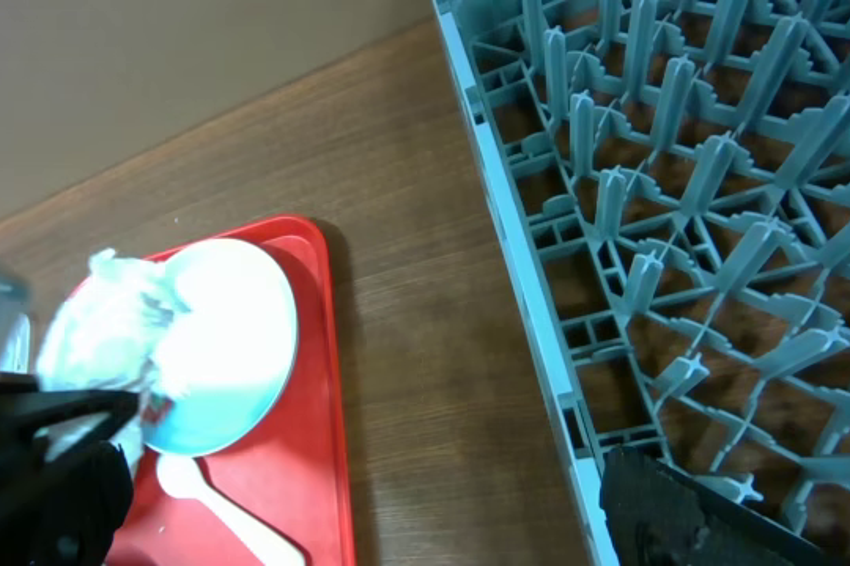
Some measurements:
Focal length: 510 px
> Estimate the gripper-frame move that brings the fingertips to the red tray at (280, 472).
6.2cm to the left, 21.7cm down, 21.6cm forward
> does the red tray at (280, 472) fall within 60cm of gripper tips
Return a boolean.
True
